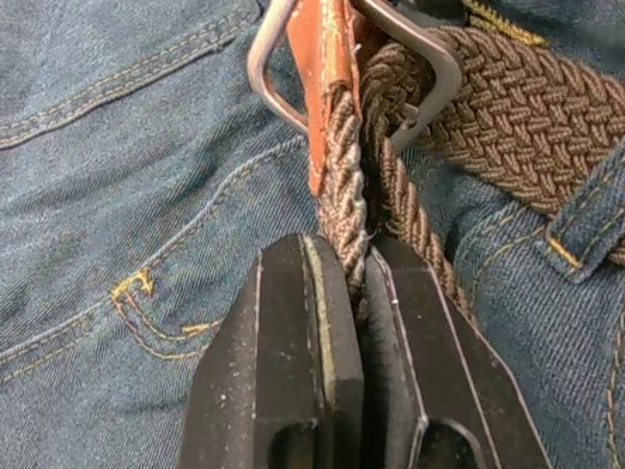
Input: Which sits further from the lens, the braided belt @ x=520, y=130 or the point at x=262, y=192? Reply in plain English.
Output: The point at x=262, y=192.
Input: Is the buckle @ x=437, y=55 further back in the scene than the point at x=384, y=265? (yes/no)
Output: Yes
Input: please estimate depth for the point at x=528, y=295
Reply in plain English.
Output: About 10.8 centimetres from the camera.
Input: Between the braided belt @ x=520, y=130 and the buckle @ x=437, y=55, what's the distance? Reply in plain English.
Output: I get 2.1 centimetres.
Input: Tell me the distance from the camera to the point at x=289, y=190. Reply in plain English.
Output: Approximately 13.4 centimetres.
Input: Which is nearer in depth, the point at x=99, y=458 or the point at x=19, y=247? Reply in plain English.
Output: It's the point at x=99, y=458.
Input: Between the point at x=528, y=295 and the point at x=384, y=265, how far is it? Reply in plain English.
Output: roughly 4.7 centimetres
